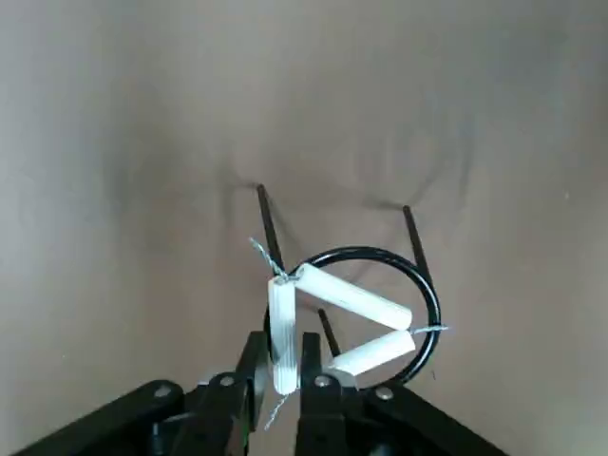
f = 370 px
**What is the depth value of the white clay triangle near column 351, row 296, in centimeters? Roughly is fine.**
16

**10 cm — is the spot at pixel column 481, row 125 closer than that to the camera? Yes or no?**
no

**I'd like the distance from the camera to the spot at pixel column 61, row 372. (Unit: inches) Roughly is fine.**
12

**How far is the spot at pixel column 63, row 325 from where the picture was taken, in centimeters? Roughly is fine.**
30

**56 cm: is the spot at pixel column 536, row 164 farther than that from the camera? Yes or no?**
no

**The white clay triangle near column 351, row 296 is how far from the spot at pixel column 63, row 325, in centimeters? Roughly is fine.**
27

